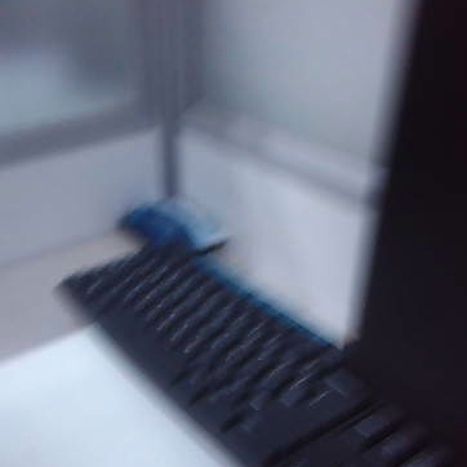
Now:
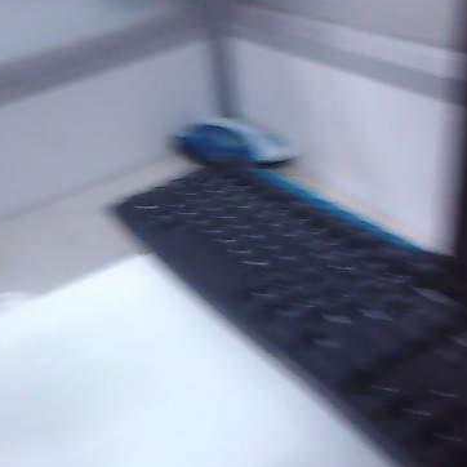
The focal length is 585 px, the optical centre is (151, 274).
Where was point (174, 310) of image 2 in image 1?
[112, 387]
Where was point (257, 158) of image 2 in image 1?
[195, 242]
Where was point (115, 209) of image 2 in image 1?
[63, 287]
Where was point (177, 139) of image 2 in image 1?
[123, 219]
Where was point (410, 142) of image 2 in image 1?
[329, 241]
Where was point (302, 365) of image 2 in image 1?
[226, 447]
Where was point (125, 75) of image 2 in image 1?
[77, 157]
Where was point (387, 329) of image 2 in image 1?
[302, 416]
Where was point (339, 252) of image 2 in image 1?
[264, 340]
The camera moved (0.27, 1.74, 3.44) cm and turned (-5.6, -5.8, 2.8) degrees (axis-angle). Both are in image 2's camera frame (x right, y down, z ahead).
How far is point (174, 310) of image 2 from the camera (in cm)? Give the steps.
Match in image 1: (112, 387)
Lens distortion: small
Corrected for the turn = (112, 387) rotated by (5.6, 5.8, -2.8) degrees = (176, 329)
Parallax in y = 329 - 310 = 19 px
Pixels from centre = 329 - 274 = 55 px
Depth = (focal length * move down - pixels from centre * move ahead) / parallax = (585 * 1.74 - 55 * 3.44) / 19 = (1017.9 - 189.2) / 19 = 828.7 / 19 = 43.6 cm
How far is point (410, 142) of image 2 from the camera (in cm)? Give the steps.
Match in image 1: (329, 241)
Lens distortion: small
Corrected for the turn = (329, 241) rotated by (5.6, 5.8, -2.8) degrees = (395, 170)
Parallax in y = 170 - 142 = 28 px
Pixels from centre = 170 - 274 = -104 px
Depth = (focal length * move down - pixels from centre * move ahead) / parallax = (585 * 1.74 - (-104) * 3.44) / 28 = (1017.9 - (-357.76)) / 28 = 1375.66 / 28 = 49.1 cm
